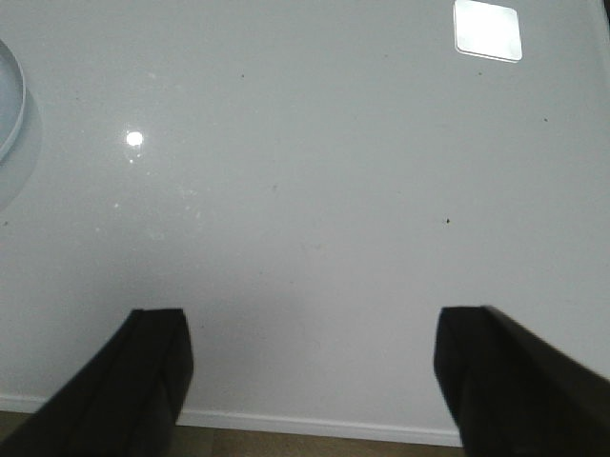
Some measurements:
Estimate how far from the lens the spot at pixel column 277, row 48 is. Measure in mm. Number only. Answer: 447
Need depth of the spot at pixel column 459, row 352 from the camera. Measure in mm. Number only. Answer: 95
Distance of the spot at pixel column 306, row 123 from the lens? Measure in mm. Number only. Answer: 419
